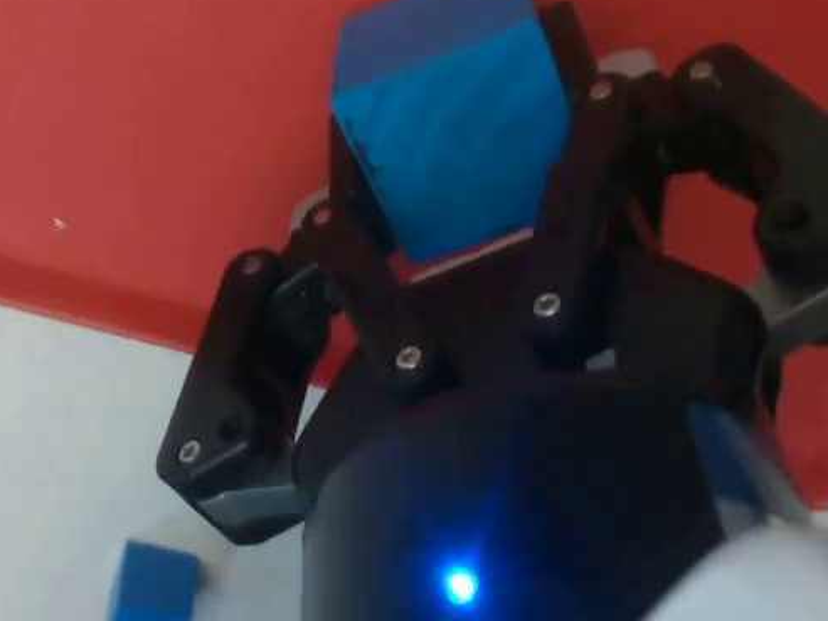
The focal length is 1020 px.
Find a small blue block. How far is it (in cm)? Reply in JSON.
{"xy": [155, 588], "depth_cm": 38.2}
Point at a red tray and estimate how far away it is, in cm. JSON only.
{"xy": [76, 14], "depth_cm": 27.6}
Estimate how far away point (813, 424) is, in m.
0.345
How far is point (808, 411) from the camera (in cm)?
34.2
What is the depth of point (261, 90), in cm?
28.7
